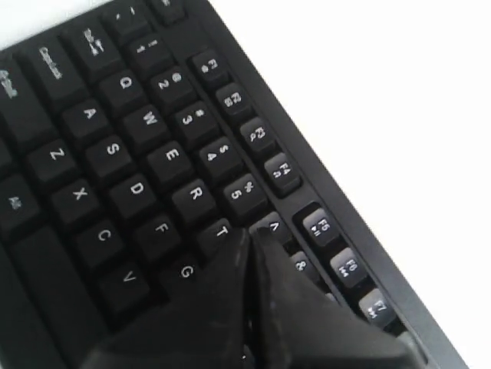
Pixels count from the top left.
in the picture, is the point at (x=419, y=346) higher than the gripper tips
no

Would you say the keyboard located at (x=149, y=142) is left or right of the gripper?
left

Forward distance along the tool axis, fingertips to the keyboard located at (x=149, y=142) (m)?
0.053 m

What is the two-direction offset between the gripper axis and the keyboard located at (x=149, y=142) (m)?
left by 0.041 m, up by 0.028 m

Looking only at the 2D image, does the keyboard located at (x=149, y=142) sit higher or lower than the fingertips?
higher

